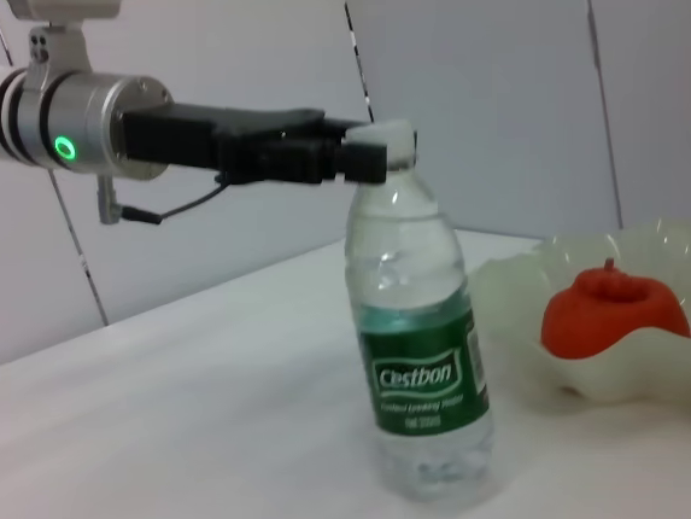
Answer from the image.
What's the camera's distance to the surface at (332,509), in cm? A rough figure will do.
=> 39 cm from the camera.
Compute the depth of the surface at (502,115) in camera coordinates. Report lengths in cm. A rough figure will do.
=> The depth is 75 cm.
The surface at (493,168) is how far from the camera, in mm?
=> 795 mm from the camera.
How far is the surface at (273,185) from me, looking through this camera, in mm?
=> Its depth is about 937 mm.
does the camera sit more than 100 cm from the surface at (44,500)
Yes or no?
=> No
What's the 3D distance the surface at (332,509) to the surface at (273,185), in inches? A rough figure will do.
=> Somewhere around 24 in.
